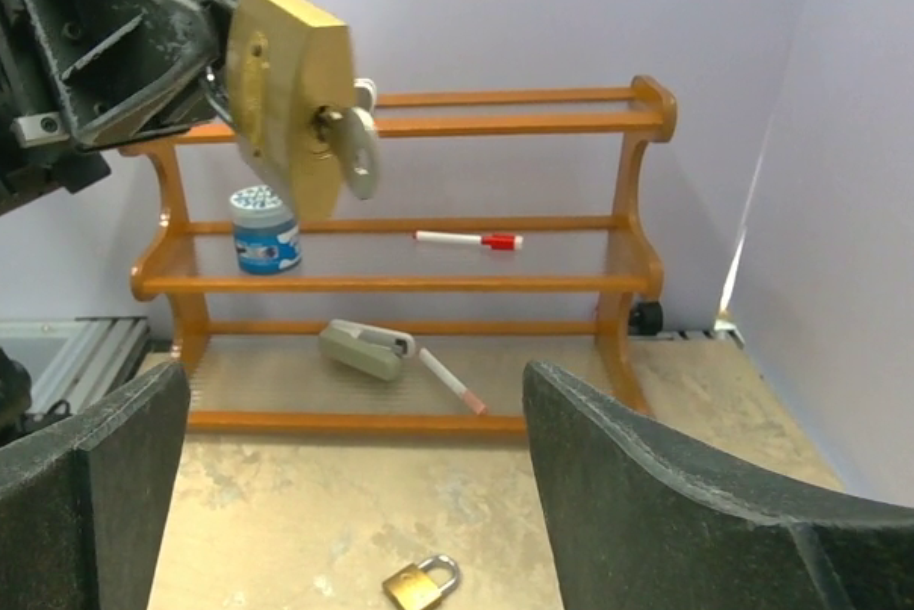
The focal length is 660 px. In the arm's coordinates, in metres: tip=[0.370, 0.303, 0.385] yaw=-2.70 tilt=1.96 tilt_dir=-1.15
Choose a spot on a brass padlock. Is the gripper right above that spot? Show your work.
Brass padlock: at (413, 592)
Going straight down, the gripper lands: below the picture
Offset right in the picture ≈ 0.021 m
Offset up in the picture ≈ 0.209 m
Picture right, in the arm's axes = (cos(yaw), sin(yaw)) = (cos(-2.70), sin(-2.70)) = (-0.904, -0.427)
Picture up, in the arm's axes = (-sin(yaw), cos(yaw)) = (0.427, -0.904)
Move = offset right · picture right + offset up · picture up = 0.021 · (-0.904, -0.427) + 0.209 · (0.427, -0.904) = (0.070, -0.198) m
Target = tip + move = (0.370, 0.303) + (0.070, -0.198) = (0.440, 0.105) m
Distance to move = √(0.070² + (-0.198)²) = 0.210 m
Lined up (within 0.02 m)? 0.210 ≥ 0.02, so no
